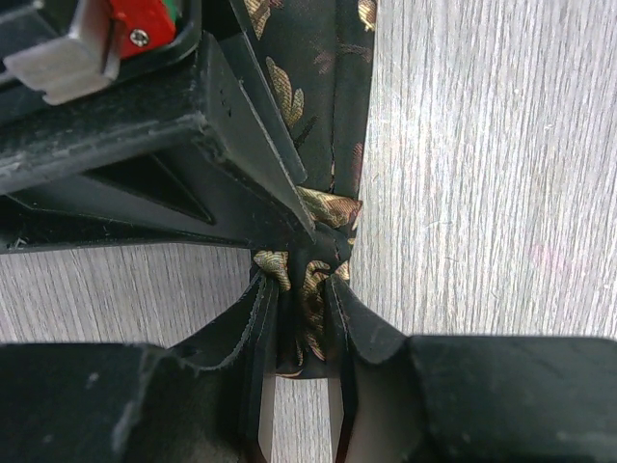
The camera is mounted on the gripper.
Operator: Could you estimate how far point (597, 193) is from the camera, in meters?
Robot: Close to 0.148m.
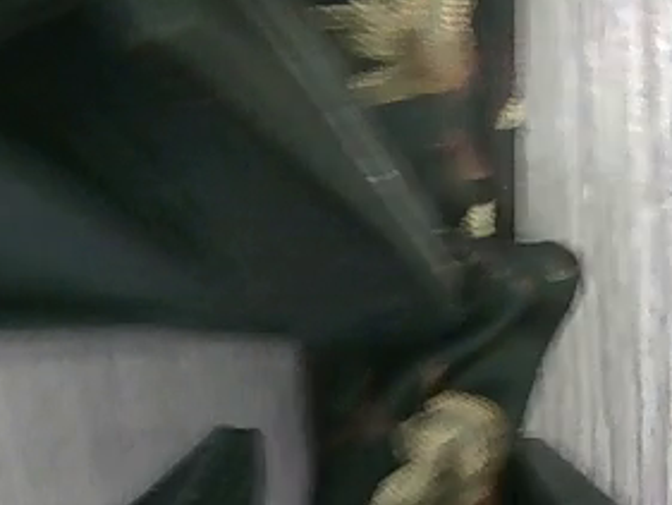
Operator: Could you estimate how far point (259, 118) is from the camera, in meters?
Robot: Close to 0.097m.
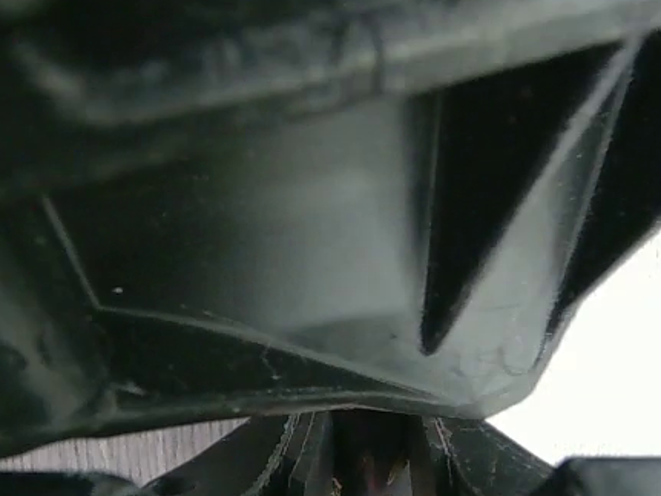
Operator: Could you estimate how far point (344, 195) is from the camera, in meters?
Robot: Close to 0.052m.
